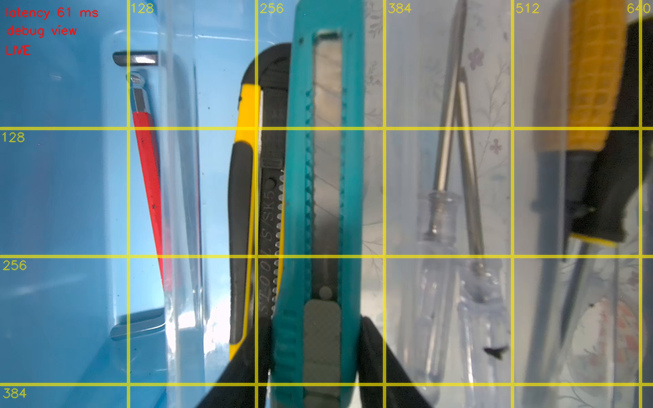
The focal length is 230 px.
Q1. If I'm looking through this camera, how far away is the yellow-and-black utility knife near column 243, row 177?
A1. 10.3 cm

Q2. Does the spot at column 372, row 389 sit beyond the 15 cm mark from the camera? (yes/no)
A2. no

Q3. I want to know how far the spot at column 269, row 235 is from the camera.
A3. 10.9 cm

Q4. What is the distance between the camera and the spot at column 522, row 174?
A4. 22.2 cm

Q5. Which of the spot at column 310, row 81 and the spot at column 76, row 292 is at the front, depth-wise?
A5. the spot at column 310, row 81

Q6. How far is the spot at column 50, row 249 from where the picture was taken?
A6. 13.6 cm

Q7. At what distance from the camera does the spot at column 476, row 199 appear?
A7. 21.7 cm

